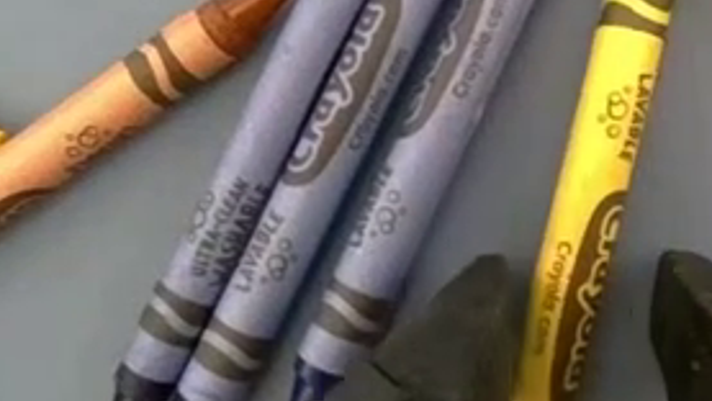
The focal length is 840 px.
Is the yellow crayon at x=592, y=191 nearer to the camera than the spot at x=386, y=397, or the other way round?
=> The spot at x=386, y=397 is nearer.
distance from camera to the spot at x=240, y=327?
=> 11.1cm or so.
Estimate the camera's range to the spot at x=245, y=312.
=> 11.0cm or so.
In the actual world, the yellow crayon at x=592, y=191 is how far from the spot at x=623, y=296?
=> The distance is about 1.6cm.
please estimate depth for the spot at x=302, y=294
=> Roughly 11.4cm from the viewpoint.
